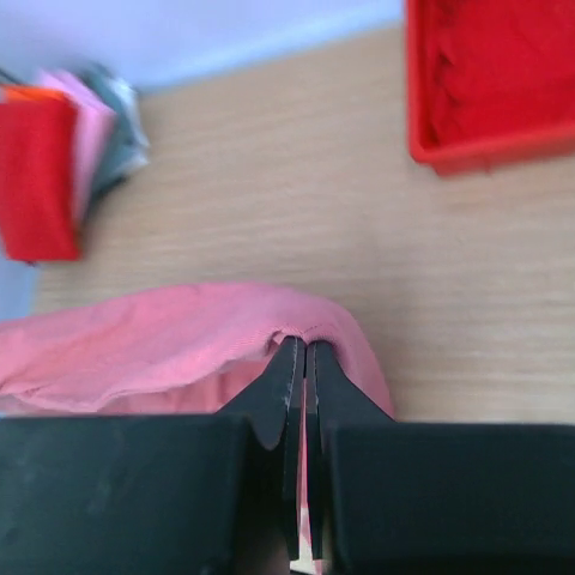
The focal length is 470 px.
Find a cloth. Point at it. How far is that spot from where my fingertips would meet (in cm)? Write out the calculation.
Where the fingertips would meet: at (305, 343), depth ≈ 14.9 cm
Cloth: at (23, 132), depth ≈ 70.7 cm
Ahead = object depth − fingertip depth = 70.7 − 14.9 = 55.8 cm
Right of the fingertips ≈ -44.1 cm
Down from the fingertips ≈ -25.4 cm
Straight-line distance = √(ahead² + right² + down²) = √(55.8² + (-44.1)² + (-25.4)²) = 75.5 cm
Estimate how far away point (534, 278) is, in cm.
48.5
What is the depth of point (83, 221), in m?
0.82
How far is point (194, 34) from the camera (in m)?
0.74
